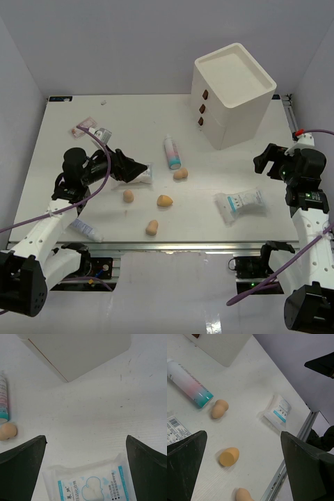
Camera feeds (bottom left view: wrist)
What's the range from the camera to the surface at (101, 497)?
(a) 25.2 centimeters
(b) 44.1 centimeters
(a)
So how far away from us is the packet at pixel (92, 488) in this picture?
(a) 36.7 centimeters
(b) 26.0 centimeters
(b)
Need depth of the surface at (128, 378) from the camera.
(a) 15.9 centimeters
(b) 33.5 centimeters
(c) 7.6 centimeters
(b)
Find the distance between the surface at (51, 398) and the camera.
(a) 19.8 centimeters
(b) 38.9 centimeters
(b)
